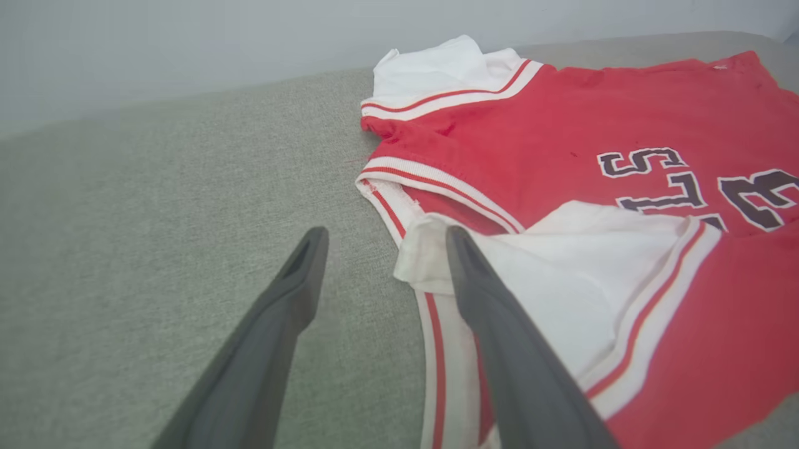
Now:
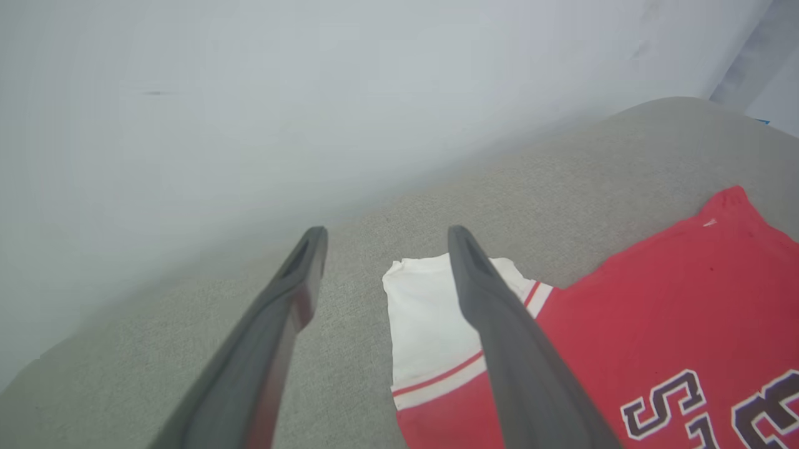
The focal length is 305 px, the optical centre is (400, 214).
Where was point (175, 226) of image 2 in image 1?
[159, 48]
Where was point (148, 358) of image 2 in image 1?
[97, 146]
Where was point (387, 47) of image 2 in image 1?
out of view
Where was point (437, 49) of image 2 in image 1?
out of view
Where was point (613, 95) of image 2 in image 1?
[672, 23]
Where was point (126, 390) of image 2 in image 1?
[62, 170]
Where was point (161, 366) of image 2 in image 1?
[110, 153]
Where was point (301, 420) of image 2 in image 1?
[279, 210]
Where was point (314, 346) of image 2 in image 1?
[308, 148]
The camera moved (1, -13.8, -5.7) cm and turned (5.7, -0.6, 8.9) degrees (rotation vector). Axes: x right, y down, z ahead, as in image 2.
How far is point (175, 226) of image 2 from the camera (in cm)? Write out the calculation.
Same point in image 1: (159, 48)
Lens distortion: too large to triangulate
Depth by eye ≈ 43.5 cm
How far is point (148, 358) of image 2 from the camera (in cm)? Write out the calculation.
Same point in image 1: (97, 146)
Lens distortion: too large to triangulate
Depth by eye ≈ 29.0 cm
